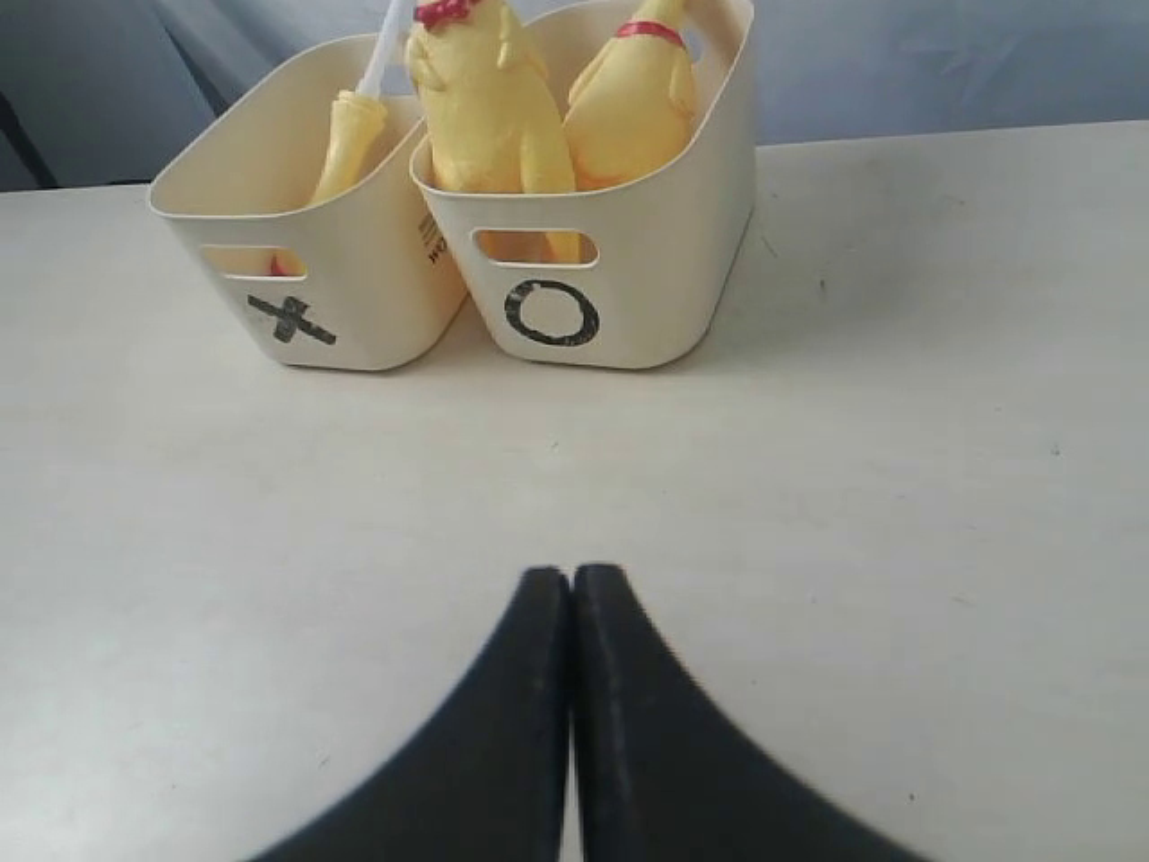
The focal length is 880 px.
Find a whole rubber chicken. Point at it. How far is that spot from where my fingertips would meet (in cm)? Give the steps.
Where the fingertips would meet: pixel (569, 628), depth: about 12.0 cm
Whole rubber chicken: pixel (629, 124), depth: about 55.1 cm
Forward = object depth - fingertip depth = 55.1 - 12.0 = 43.1 cm
Right of the fingertips: about 3.5 cm
Down from the fingertips: about -19.9 cm
Total distance = sqrt(forward^2 + right^2 + down^2) = sqrt(43.1^2 + 3.5^2 + (-19.9)^2) = 47.6 cm
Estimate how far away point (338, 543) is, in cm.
51.9
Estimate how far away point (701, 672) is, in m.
0.41
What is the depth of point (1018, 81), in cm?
74.1
